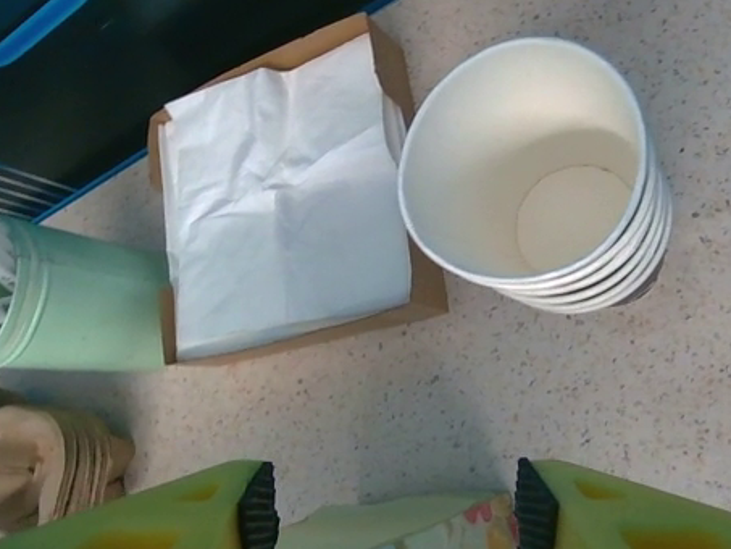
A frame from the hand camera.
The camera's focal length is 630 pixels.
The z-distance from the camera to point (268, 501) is 91 millimetres.
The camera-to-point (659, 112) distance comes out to 373 millimetres.
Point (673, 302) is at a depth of 354 millimetres.
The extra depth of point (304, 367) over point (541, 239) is 167 millimetres.
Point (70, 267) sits 442 millimetres from the camera.
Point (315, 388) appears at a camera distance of 468 millimetres.
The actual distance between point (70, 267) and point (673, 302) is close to 391 millimetres.
